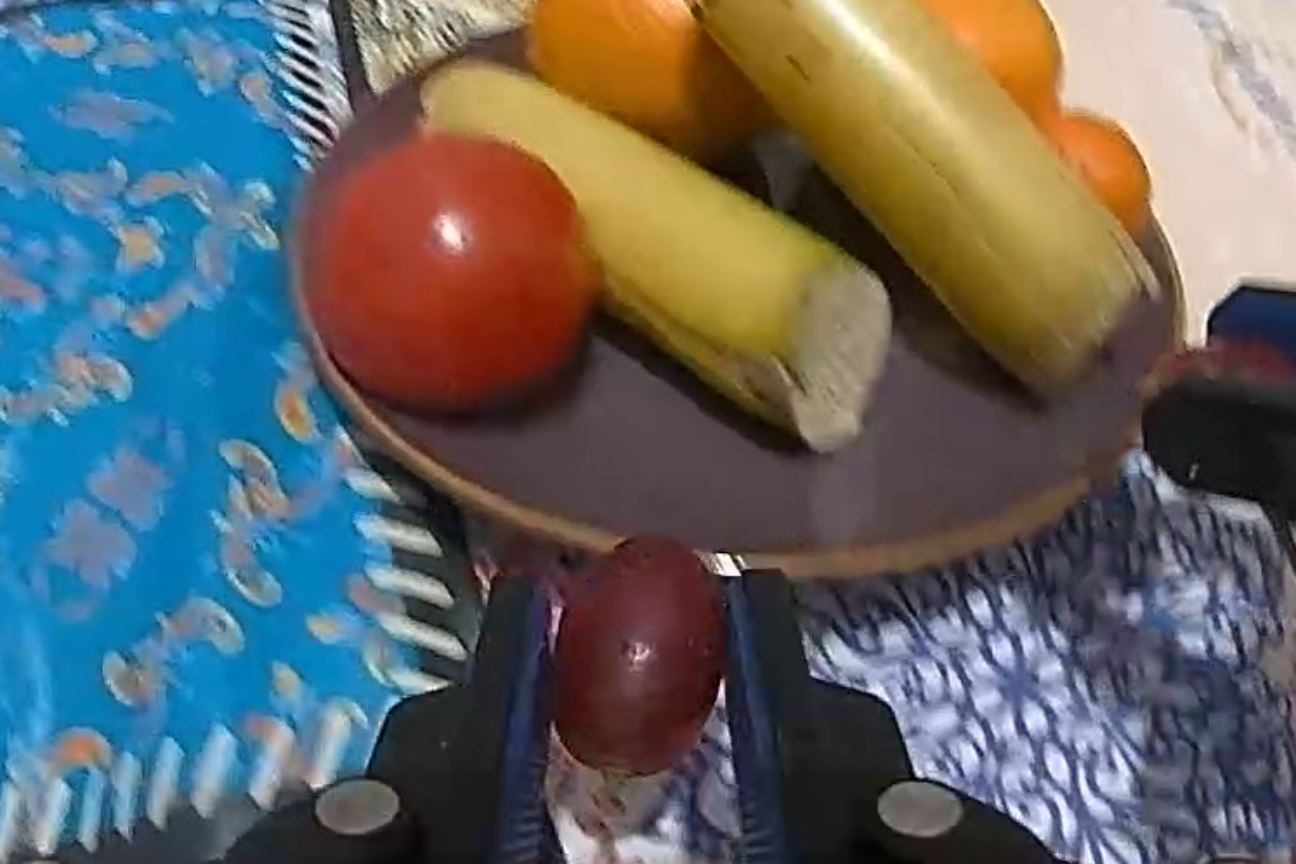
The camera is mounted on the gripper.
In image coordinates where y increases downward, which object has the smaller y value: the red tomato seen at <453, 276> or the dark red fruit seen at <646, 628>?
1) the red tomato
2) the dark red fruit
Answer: 1) the red tomato
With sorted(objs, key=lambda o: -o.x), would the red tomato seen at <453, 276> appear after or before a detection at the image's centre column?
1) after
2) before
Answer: 1) after
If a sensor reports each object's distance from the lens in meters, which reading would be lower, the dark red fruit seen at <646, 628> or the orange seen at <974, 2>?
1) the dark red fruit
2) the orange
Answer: 1) the dark red fruit
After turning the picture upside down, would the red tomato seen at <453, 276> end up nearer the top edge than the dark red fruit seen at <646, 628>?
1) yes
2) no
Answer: 2) no
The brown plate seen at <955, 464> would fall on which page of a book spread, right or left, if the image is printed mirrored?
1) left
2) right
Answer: 1) left
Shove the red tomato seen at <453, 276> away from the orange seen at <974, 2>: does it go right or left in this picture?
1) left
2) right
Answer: 1) left
